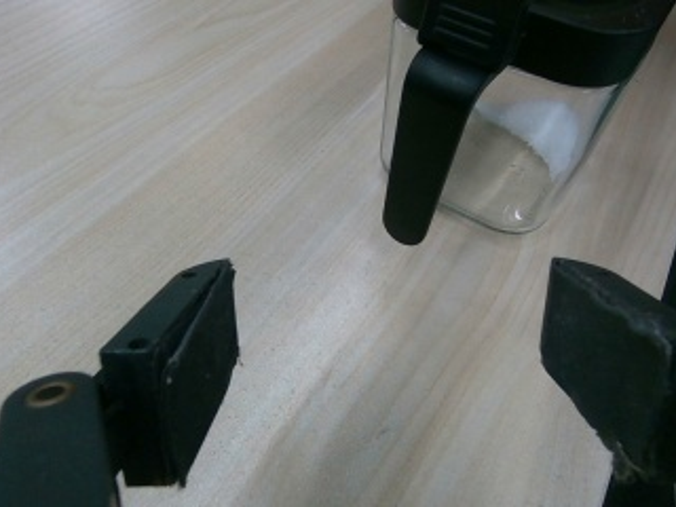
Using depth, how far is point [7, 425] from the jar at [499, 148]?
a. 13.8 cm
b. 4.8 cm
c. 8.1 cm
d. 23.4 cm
a
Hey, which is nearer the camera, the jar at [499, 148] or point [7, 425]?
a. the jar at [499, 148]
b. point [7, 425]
b
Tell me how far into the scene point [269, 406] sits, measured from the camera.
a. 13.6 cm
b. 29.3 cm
a
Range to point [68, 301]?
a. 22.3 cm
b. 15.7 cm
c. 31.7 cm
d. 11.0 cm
b
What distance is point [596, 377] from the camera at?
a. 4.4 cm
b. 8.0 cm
b
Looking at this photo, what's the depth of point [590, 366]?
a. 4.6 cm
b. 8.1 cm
b
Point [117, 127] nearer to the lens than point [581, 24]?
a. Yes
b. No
b
